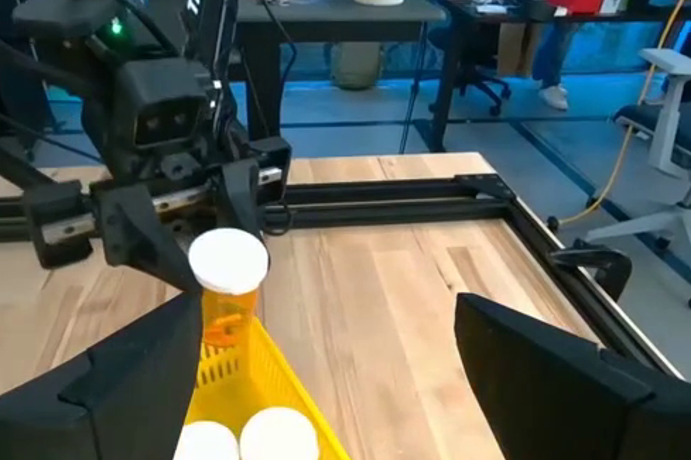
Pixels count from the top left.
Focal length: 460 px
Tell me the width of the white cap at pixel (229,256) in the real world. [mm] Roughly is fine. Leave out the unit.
44
